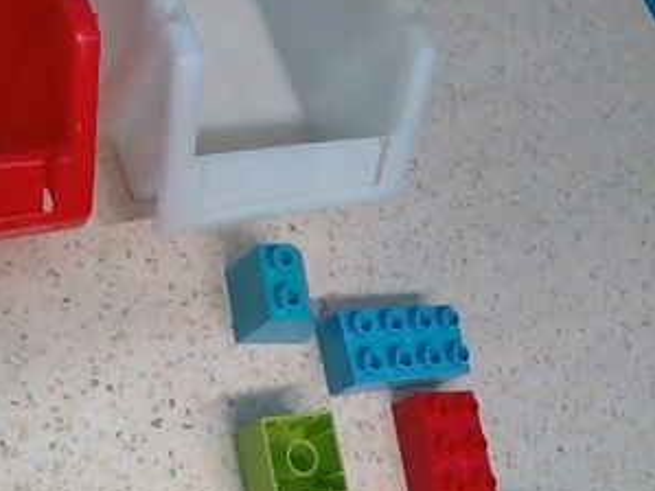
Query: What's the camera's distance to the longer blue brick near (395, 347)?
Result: Roughly 0.355 m.
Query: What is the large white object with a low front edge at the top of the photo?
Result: It is an open plastic storage bin.
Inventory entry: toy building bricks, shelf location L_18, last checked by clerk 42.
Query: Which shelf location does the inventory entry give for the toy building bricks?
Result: The entry gives shelf location L_18.
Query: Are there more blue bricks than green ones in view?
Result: Yes, more blue ones.
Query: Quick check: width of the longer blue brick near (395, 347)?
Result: roughly 0.034 m
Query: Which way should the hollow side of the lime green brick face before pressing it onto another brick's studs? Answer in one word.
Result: Down
